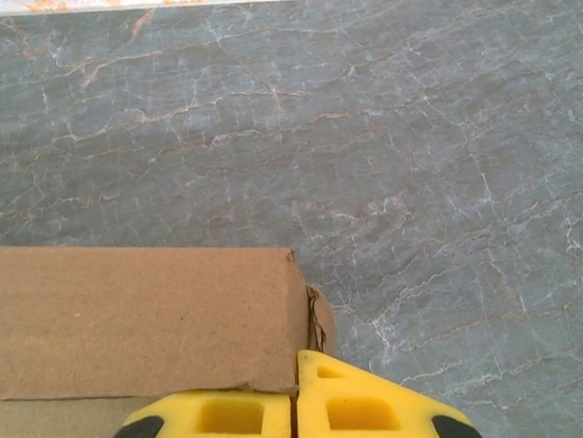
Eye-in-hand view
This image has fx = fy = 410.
### Let me know the depth of the surface at (492, 411). Answer in mm. Use a full sentence.
The distance from the camera to the surface at (492, 411) comes out to 237 millimetres.

### Range to the surface at (203, 79) (mm)? Use a full sentence.
The surface at (203, 79) has a depth from the camera of 350 millimetres.

### I want the one farther from the camera, the surface at (102, 292) or the surface at (486, 242). Use a full sentence.
Comparing the surface at (486, 242) and the surface at (102, 292), the more distant object is the surface at (486, 242).

### What's the depth to the surface at (406, 274) (mm)? Use a full sentence.
The distance from the camera to the surface at (406, 274) comes out to 272 millimetres.

### What's the z-distance of the surface at (544, 18) from the camera (mm)? Use a full sentence.
The surface at (544, 18) has a depth from the camera of 351 millimetres.

